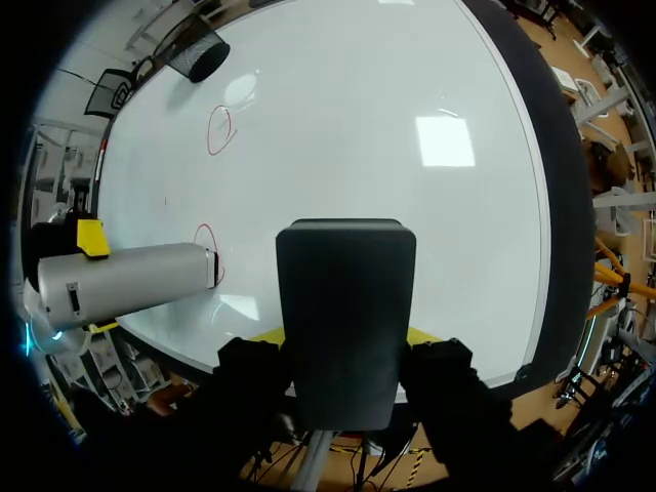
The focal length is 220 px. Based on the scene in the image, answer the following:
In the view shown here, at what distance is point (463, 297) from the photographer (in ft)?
0.542

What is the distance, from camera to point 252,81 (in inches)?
7.26

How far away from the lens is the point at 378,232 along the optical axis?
7.1 cm

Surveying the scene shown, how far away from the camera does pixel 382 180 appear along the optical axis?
0.170 meters

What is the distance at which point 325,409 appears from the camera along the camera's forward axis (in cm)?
8.4

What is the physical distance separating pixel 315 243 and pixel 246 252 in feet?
0.498

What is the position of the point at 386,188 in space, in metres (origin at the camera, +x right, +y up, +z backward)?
(0.038, 0.048, -0.170)

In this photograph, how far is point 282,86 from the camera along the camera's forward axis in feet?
0.587

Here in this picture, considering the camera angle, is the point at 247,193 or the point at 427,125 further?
the point at 247,193

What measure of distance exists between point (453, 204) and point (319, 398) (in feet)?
0.553

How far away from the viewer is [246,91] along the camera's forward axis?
0.186m

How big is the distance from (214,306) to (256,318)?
0.060m

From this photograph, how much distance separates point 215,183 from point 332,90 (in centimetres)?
15.5

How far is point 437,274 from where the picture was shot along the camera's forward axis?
168 mm

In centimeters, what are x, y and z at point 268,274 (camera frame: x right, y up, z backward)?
(-6.9, -2.6, -19.5)

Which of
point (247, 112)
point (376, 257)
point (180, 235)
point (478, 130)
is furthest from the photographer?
point (180, 235)

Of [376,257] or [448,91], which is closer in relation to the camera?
[376,257]

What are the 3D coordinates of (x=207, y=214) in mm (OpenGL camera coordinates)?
(-147, 35, -204)

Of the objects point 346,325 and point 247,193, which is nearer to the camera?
point 346,325

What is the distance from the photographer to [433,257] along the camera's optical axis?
0.168 metres

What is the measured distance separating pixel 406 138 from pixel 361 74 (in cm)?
8.7

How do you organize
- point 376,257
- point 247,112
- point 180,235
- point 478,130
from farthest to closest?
point 180,235
point 247,112
point 478,130
point 376,257

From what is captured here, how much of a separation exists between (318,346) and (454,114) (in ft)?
0.696
